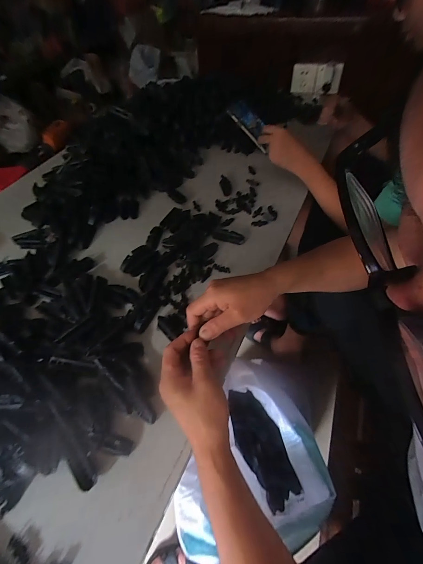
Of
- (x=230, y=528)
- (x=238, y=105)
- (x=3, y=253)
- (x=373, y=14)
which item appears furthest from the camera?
(x=373, y=14)

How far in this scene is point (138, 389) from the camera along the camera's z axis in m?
0.370

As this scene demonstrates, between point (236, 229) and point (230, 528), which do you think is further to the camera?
point (236, 229)

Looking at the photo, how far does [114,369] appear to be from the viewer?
378mm

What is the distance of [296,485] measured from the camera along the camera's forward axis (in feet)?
1.971

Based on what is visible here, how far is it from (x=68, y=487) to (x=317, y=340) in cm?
62.2

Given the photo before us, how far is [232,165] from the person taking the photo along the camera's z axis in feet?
2.313

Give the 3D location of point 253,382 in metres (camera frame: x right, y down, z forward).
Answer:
(0.082, 0.198, 0.508)

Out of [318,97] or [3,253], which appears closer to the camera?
[3,253]

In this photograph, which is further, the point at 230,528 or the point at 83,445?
the point at 83,445

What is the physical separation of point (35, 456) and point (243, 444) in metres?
0.482

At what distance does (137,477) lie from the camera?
0.325 meters

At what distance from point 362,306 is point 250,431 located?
1.446 feet

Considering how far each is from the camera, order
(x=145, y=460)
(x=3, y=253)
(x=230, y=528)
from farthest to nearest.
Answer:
(x=3, y=253) → (x=145, y=460) → (x=230, y=528)

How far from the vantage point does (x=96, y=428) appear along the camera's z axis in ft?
1.117

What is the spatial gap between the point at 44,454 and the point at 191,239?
1.352 ft

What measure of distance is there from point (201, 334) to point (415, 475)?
374 mm

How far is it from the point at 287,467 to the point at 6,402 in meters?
0.580

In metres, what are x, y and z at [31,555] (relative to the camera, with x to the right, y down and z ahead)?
(-0.198, 0.302, 0.284)

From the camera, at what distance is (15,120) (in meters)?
1.476

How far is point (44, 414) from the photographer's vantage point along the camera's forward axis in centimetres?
35.3

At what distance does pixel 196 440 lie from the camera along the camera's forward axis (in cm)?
27.2

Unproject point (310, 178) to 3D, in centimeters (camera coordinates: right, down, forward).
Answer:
(23.9, -24.9, 62.2)
